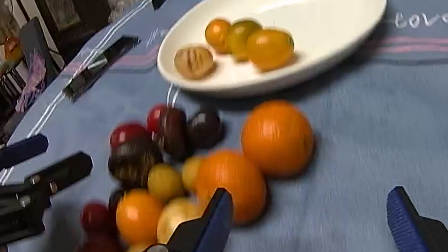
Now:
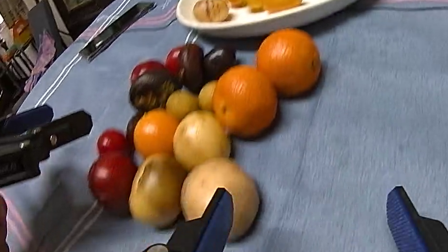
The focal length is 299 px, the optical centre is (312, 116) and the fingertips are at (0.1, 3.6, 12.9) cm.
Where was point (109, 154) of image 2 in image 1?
[93, 236]
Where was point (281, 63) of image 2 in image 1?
[269, 146]
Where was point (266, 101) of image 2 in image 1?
[253, 191]
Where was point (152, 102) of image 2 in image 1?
[133, 175]
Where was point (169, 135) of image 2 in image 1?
[152, 226]
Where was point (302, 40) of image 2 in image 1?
[291, 117]
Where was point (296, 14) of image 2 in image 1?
[285, 77]
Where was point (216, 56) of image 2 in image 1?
[198, 122]
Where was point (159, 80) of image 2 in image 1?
[138, 152]
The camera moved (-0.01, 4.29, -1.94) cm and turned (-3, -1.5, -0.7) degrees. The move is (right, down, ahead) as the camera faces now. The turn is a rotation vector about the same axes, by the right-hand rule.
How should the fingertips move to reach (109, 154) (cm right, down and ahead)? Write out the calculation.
In image 1: (93, 236)
Lens distortion: too large to triangulate
Depth ~ 16.7 cm
Right of the camera ~ -13.8 cm
Down from the camera ~ 2.6 cm
From the fingertips = (right, down, depth) - fingertips = (-13.8, 2.6, 16.7) - (0.1, 3.6, 12.9) = (-13.9, -1.0, 3.8) cm
Between the fingers? no
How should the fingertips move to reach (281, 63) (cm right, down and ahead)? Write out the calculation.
In image 1: (269, 146)
Lens distortion: small
Without the rotation = (269, 146) rotated by (3, 1.5, 0.7) degrees = (277, 130)
Shift in y = 130 - 63 = 67 px
Pixels from centre = 130 - 116 = 14 px
Depth = (focal length * move down - pixels from centre * move ahead) / shift = (299 * 4.29 - 14 * (-1.94)) / 67 = (1282.71 - (-27.16)) / 67 = 1309.87 / 67 = 19.6 cm
Right of the camera = (x - centre x) * depth / focal length = (281 - 312) * 19.6 / 299 = -2.0 cm
Down from the camera = (y - centre y) * depth / focal length = (63 - 116) * 19.6 / 299 = -3.5 cm
From the fingertips = (right, down, depth) - fingertips = (-2.0, -3.5, 19.6) - (0.1, 3.6, 12.9) = (-2.1, -7.1, 6.7) cm
Between the fingers? no
